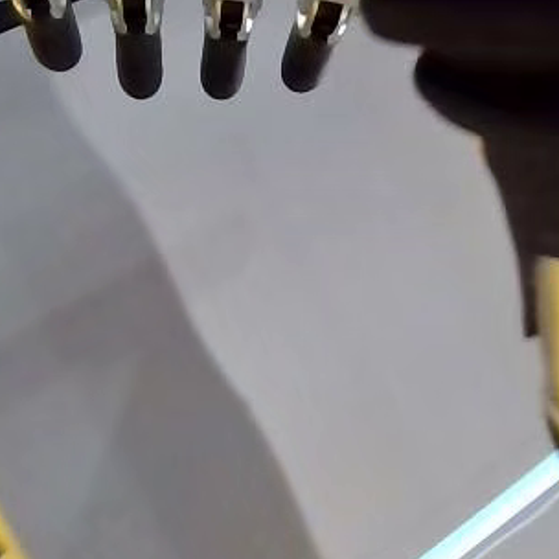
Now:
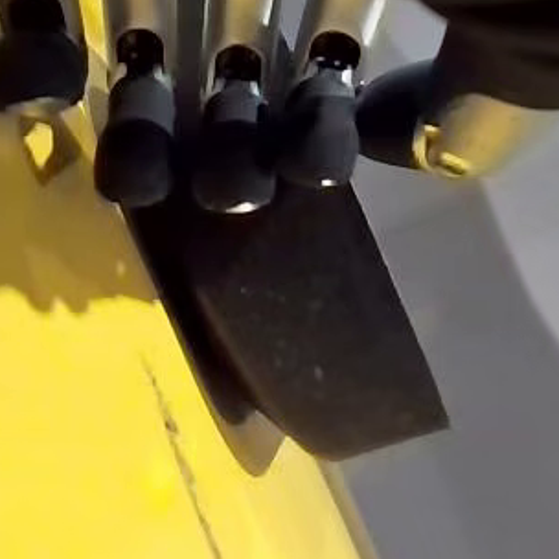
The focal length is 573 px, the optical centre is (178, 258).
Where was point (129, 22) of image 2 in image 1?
moved
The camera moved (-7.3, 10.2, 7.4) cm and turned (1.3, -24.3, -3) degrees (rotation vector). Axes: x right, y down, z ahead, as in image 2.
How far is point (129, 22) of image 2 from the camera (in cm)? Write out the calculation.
In image 1: it moved, so can't triangulate
Depth by eye ≈ 8.2 cm
